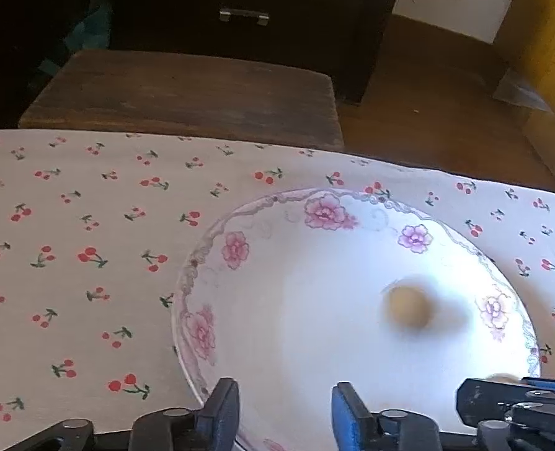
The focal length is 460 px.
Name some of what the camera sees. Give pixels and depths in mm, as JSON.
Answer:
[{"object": "dark wooden stool", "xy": [183, 92], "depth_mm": 407}, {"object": "small brown round fruit", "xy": [408, 306], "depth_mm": 253}]

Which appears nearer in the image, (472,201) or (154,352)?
(154,352)

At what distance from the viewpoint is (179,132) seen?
0.362 m

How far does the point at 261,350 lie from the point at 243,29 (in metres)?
0.777

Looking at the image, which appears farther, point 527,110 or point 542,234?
point 527,110

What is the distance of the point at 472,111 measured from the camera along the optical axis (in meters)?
1.111

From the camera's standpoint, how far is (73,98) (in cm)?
37.9

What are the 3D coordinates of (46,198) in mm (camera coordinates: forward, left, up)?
(285, 154, 22)

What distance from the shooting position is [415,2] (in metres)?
1.173

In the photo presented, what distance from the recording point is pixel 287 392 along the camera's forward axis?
0.205m

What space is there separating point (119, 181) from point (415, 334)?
217 millimetres

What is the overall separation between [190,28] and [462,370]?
817 millimetres

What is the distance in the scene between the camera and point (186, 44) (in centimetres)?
86.6

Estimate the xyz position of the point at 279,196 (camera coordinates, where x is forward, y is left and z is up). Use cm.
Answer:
(26.8, -0.1, 1.7)

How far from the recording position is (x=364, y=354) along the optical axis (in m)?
0.229

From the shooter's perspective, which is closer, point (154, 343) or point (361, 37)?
point (154, 343)

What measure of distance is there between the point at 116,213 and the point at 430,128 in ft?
2.799

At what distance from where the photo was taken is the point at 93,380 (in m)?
0.197
